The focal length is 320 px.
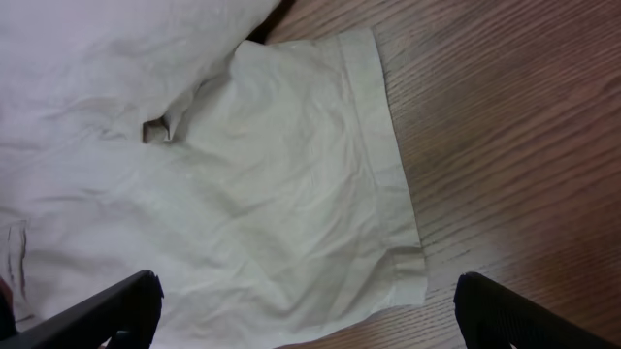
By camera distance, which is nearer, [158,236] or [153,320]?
[153,320]

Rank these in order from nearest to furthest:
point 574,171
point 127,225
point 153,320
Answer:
point 153,320
point 574,171
point 127,225

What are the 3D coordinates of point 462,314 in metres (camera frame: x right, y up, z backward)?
(0.045, -0.041, -0.091)

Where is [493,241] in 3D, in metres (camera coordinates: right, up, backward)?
(0.154, -0.057, -0.260)

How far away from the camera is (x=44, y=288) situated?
346mm

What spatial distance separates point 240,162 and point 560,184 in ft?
0.88

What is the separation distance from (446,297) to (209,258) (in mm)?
225

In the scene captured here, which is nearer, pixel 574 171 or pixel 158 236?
pixel 574 171

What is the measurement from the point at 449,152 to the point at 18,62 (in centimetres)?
48.0

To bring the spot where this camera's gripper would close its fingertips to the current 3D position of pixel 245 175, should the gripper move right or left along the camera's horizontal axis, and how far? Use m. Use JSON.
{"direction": "left", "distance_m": 0.059}

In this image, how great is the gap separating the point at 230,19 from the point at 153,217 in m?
0.21

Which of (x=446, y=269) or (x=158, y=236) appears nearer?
(x=446, y=269)

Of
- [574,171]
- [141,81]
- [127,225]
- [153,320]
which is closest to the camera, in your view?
[153,320]

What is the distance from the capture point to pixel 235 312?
299mm

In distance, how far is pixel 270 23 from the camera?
281 millimetres

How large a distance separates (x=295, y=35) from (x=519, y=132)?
200mm

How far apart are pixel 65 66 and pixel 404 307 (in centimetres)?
43.9

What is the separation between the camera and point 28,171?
0.39 meters

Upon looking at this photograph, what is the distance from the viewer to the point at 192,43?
293mm

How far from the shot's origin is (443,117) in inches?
10.06

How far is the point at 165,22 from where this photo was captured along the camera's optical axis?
0.31 meters

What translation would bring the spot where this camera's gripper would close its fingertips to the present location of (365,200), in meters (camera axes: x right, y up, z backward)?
(0.051, 0.011, -0.185)

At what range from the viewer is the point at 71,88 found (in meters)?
0.35

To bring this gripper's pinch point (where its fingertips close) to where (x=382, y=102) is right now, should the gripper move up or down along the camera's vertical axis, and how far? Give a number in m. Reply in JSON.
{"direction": "up", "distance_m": 0.092}

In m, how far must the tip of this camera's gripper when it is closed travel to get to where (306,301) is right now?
0.21

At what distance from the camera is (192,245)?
0.32 metres

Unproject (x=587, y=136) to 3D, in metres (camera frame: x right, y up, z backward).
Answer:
(0.208, 0.027, -0.232)
